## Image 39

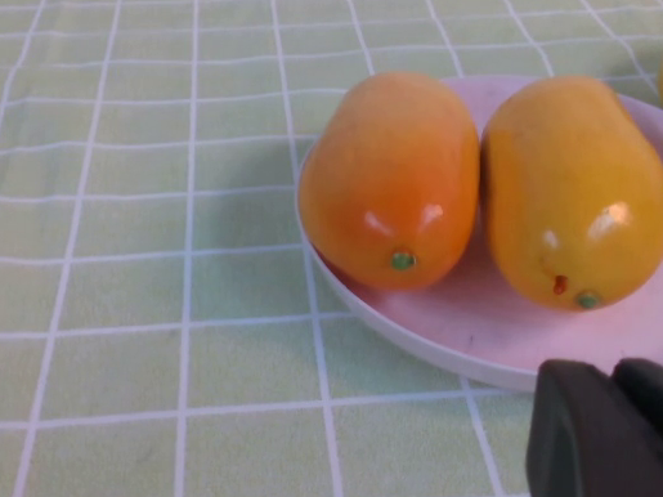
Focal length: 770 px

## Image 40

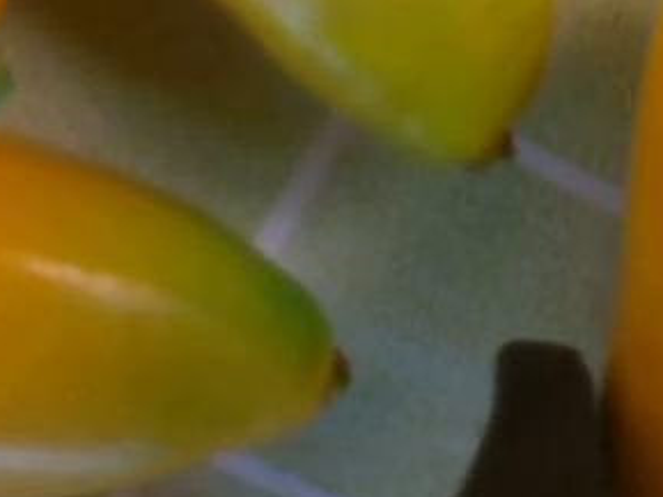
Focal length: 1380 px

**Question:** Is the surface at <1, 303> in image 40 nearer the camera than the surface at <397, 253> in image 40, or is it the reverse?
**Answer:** Going with the surface at <1, 303> in image 40.

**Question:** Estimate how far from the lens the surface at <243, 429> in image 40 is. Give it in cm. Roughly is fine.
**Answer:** Maybe 13 cm.

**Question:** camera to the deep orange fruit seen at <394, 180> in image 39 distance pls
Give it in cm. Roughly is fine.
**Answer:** Looks like 26 cm.

